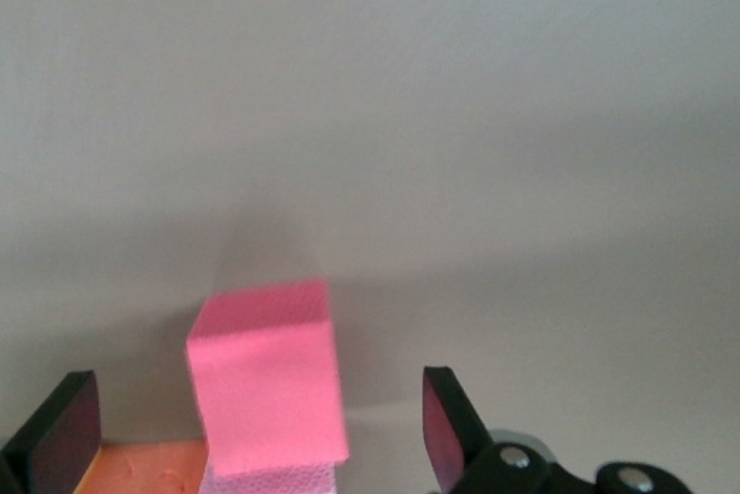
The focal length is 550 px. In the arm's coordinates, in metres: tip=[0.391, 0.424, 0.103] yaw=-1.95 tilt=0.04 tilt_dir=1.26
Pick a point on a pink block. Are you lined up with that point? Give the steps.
Pink block: pixel (261, 348)
Spot straight below the gripper: (282, 274)
Offset right in the picture ≈ -0.005 m
Offset up in the picture ≈ -0.013 m
Picture right, in the arm's axes = (cos(yaw), sin(yaw)) = (cos(-1.95), sin(-1.95)) = (-0.370, -0.929)
Picture up, in the arm's axes = (-sin(yaw), cos(yaw)) = (0.929, -0.370)
Move = offset right * picture right + offset up * picture up = -0.005 * (-0.370, -0.929) + (-0.013) * (0.929, -0.370) = (-0.010, 0.009) m
Target = tip + move = (0.391, 0.424) + (-0.010, 0.009) = (0.381, 0.433) m
Length of the move = sqrt((-0.010)^2 + 0.009^2) = 0.013 m
Lined up (within 0.02 m)? 0.013 < 0.02, so yes
